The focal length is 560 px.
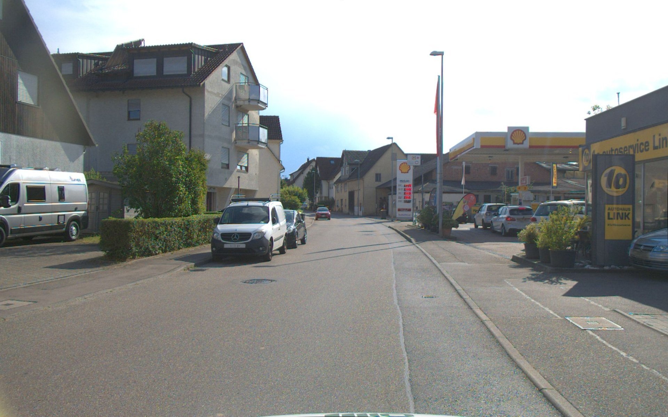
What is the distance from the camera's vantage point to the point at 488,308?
857 centimetres

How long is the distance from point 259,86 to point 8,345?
34.8m

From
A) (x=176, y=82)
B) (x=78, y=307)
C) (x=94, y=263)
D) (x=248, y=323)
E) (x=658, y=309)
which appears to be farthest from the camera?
(x=176, y=82)

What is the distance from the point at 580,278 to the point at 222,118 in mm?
29563

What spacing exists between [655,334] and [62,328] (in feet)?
23.9

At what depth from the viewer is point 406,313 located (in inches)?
329

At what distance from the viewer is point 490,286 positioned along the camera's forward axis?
36.4 ft

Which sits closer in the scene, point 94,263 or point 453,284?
point 453,284

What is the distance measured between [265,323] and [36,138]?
19.5 m

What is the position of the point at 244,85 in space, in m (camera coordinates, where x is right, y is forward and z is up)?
(-6.96, 41.12, 8.34)

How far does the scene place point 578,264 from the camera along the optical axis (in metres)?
14.0

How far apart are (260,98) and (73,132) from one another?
1656 cm

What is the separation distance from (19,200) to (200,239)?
595 centimetres

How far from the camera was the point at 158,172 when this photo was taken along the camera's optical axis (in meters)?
20.6

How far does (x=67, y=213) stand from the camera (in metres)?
20.6

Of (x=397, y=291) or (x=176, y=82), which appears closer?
(x=397, y=291)

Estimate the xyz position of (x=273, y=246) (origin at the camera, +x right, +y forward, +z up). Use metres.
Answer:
(-2.03, 17.30, -1.22)

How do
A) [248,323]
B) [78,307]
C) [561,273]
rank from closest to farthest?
1. [248,323]
2. [78,307]
3. [561,273]

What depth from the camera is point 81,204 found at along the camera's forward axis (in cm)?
2139

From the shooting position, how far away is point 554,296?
963 cm

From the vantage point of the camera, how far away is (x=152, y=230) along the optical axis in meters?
16.1

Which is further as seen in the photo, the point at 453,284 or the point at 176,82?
the point at 176,82

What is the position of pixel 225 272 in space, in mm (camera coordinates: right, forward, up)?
(-2817, 13913, -1596)
